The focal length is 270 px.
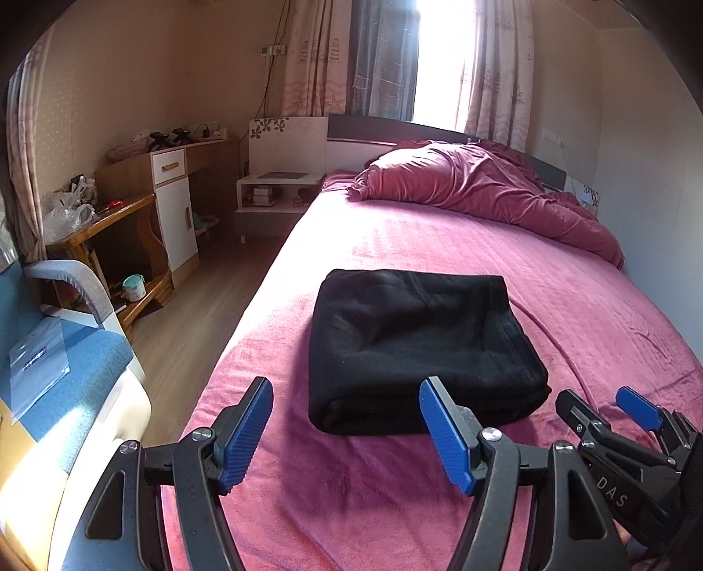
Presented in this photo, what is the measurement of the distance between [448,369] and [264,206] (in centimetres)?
163.3

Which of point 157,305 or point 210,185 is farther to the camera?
point 210,185

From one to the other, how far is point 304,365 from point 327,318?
0.237ft

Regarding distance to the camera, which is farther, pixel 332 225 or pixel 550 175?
pixel 550 175

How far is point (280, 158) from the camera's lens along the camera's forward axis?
1.626 metres

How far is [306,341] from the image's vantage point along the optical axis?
38.4 cm

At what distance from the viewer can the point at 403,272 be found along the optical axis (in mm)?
385

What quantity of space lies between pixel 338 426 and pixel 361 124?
178.9cm

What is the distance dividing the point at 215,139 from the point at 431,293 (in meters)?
1.969

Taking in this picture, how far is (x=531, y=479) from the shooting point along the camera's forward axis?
0.059 meters

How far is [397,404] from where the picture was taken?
23.8cm

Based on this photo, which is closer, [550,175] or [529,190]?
[529,190]

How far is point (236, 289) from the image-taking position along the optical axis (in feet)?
4.207

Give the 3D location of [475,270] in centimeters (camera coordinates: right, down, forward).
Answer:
(31.2, -8.9, 59.4)

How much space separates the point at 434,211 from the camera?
3.279 ft

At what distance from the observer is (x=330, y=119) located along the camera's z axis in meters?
1.457

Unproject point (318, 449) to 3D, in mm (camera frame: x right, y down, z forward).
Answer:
(-28, 147, 253)

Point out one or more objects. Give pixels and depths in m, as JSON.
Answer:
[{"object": "black pants", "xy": [421, 347], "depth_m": 0.299}, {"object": "bed", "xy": [571, 308], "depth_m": 0.501}]
